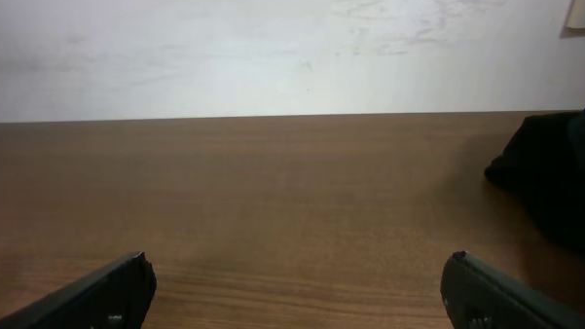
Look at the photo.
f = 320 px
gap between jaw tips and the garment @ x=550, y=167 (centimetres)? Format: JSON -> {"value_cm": 33.8}
